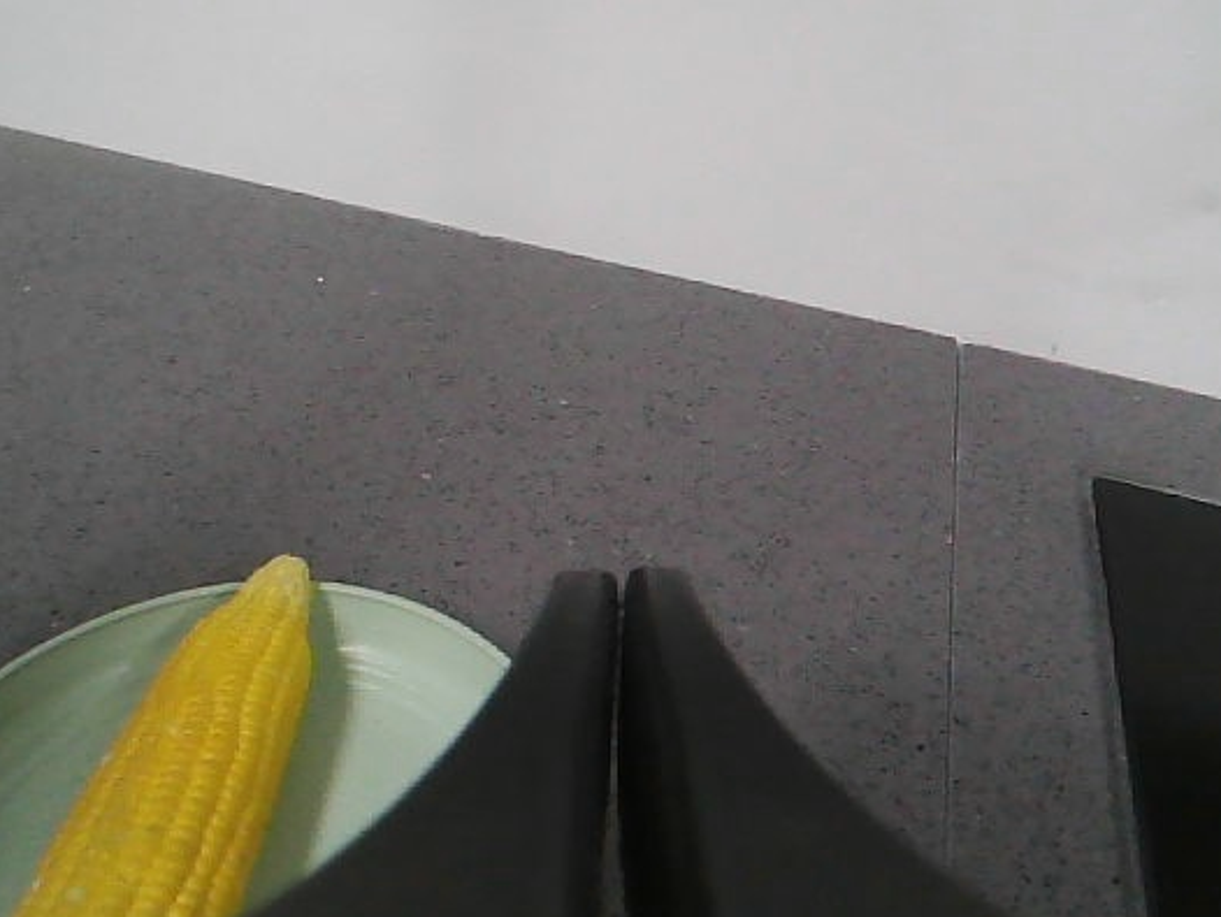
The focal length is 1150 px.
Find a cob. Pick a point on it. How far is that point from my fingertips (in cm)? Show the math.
Where the fingertips would meet: at (621, 655), depth ≈ 12.0 cm
Cob: at (147, 867), depth ≈ 27.3 cm
Forward = object depth - fingertip depth = 27.3 - 12.0 = 15.3 cm
Right of the fingertips ≈ -11.2 cm
Down from the fingertips ≈ 8.7 cm
Distance = √(forward² + right² + down²) = √(15.3² + (-11.2)² + 8.7²) = 20.9 cm
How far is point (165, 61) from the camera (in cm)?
66.1
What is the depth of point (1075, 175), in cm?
55.3
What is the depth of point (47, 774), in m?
0.326
